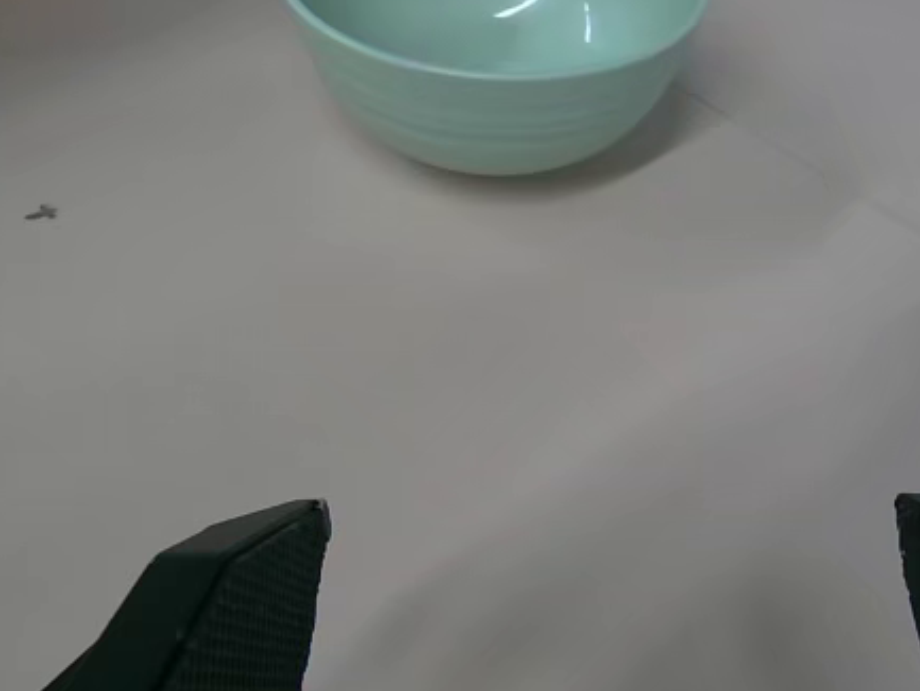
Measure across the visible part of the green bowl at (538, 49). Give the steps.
Actual span ≈ 10.6 cm
Opposite edges: (309, 49), (683, 49)
Span in pixels = 683 - 309 = 374 px
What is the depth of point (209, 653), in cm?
6.9
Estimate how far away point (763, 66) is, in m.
0.336
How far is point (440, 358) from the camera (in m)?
0.235
